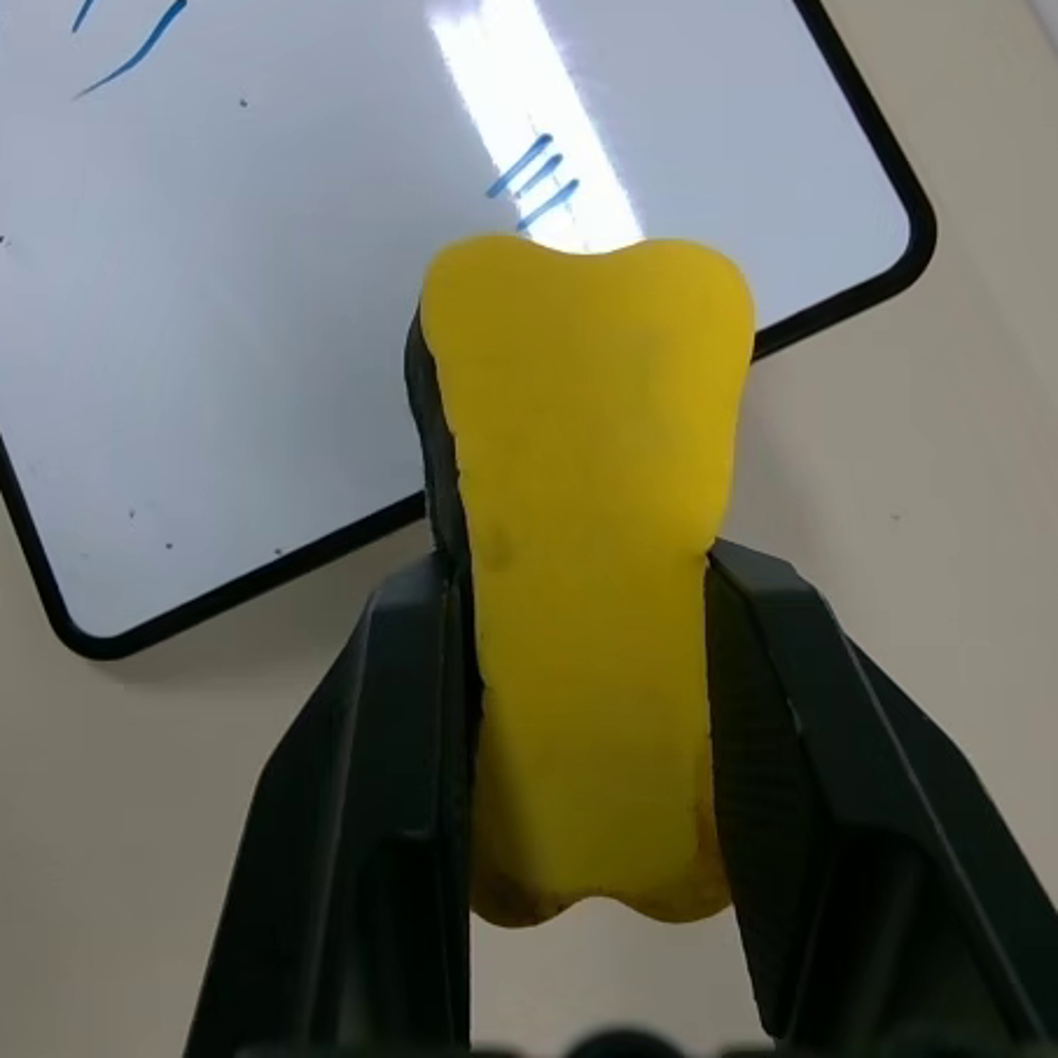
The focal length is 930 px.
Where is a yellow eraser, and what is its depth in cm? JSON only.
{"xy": [587, 524], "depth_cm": 8.9}
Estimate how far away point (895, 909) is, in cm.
6.3
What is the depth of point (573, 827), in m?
0.09
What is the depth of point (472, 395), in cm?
9.3
